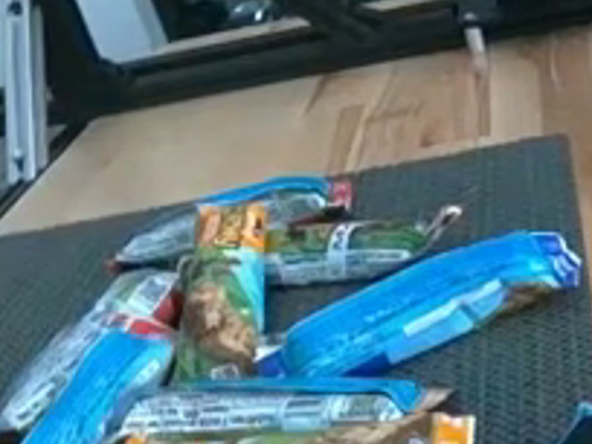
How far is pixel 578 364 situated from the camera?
332mm

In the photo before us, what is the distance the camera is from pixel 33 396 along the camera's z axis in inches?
15.20

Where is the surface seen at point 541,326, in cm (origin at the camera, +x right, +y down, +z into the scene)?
(9.5, 4.0, 36.0)

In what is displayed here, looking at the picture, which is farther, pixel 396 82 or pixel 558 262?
pixel 396 82

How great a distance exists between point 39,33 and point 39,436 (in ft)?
1.404

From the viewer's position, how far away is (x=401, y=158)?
1.814 ft

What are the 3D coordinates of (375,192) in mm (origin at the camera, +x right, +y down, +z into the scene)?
(44, -15, 517)

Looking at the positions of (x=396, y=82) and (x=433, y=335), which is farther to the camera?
(x=396, y=82)

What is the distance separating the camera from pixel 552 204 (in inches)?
17.66

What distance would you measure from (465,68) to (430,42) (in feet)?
0.212

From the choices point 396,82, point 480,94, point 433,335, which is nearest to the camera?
point 433,335

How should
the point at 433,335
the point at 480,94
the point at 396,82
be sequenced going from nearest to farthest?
the point at 433,335 < the point at 480,94 < the point at 396,82

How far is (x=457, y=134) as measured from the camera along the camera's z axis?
1.846 ft

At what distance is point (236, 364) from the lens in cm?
37.0

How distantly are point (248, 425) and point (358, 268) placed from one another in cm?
12.4

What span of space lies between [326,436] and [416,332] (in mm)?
72

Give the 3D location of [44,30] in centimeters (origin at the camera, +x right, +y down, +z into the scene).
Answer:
(-16.9, -13.3, 73.8)

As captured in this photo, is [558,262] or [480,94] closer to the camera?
[558,262]

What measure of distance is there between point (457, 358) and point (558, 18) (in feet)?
1.325

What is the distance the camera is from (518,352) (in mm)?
349

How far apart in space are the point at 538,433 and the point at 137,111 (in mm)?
522

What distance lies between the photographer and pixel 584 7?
673 millimetres

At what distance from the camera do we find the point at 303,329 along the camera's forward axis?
1.221 feet
